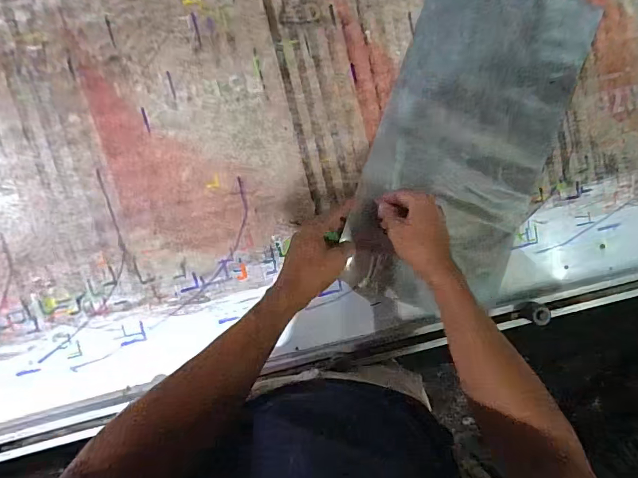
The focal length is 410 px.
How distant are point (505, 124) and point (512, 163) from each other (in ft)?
0.185

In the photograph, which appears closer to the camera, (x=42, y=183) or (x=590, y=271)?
(x=590, y=271)

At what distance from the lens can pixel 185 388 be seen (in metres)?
0.387

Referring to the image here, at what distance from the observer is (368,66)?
23.22 inches

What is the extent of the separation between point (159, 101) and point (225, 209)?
16.4 centimetres

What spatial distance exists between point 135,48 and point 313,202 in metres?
0.305

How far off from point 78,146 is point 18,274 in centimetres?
19.4

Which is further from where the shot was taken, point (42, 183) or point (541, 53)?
point (42, 183)

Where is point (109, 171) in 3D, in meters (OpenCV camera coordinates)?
(-0.275, -0.087, 0.622)

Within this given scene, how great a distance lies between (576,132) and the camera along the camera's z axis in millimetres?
564

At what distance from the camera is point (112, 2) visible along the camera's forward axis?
61.1 cm

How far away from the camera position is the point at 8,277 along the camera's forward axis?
63.4 cm

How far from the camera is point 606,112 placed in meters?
0.562

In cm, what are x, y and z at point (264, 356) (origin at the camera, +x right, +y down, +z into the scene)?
(-5.3, 12.5, 43.8)

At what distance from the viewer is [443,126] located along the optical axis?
58.8 centimetres

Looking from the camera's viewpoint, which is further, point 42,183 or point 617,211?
point 42,183

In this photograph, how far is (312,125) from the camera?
1.964 ft

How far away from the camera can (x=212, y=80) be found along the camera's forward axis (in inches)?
23.81

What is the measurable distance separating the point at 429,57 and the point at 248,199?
12.77 inches

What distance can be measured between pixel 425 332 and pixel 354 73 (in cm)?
38.1

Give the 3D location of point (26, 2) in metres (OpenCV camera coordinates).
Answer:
(-0.360, -0.296, 0.614)
